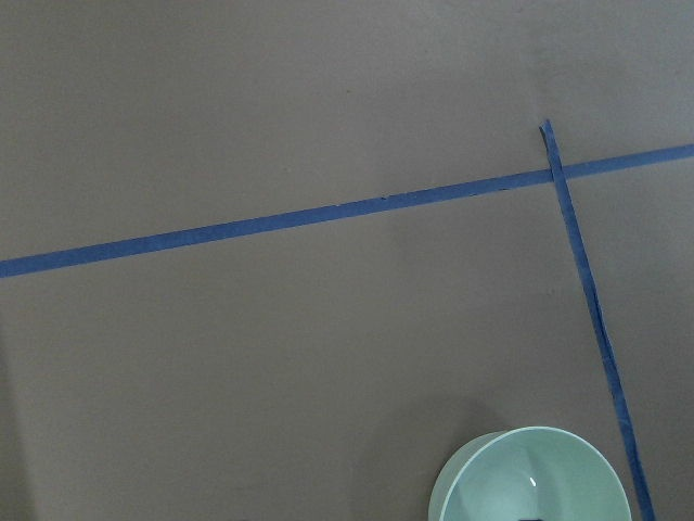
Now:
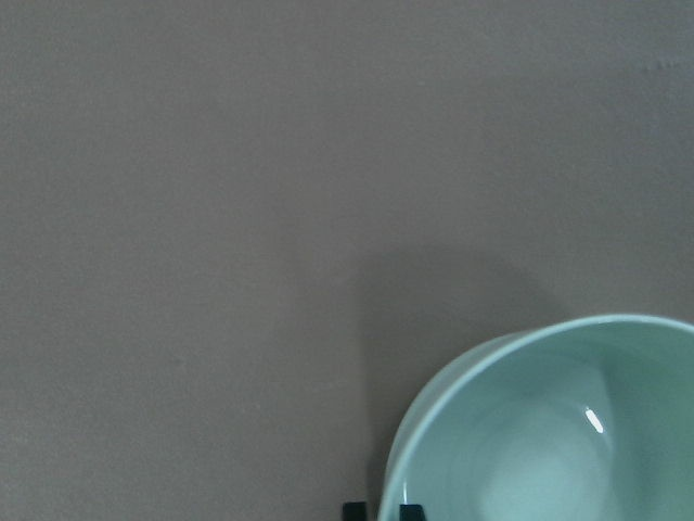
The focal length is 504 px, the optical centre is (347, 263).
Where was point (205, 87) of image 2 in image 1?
[342, 328]
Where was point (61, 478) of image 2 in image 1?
out of view
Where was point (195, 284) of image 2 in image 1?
[346, 429]
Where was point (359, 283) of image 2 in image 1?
[426, 418]
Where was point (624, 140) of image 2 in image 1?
[541, 329]
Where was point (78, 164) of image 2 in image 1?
[284, 374]
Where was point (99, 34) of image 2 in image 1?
[289, 307]
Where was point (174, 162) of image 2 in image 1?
[330, 367]
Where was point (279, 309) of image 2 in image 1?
[388, 437]
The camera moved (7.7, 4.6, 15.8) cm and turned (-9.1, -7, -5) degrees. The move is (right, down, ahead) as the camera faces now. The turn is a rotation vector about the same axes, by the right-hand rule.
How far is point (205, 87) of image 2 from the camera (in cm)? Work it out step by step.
Match in image 1: (342, 328)
Lens distortion: small
Corrected for the turn = (342, 328) rotated by (9.1, 7, 5) degrees = (402, 250)
Shift in x = 402 - 205 = 197 px
Pixels from centre = 402 - 347 = 55 px
Depth = (focal length * move right - pixels from centre * move ahead) / shift = (504 * 7.7 - 55 * 15.8) / 197 = (3880.8 - 869) / 197 = 3011.8 / 197 = 15.3 cm
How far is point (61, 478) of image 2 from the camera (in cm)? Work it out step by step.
Match in image 1: out of view, so can't triangulate
Depth: about 15.4 cm
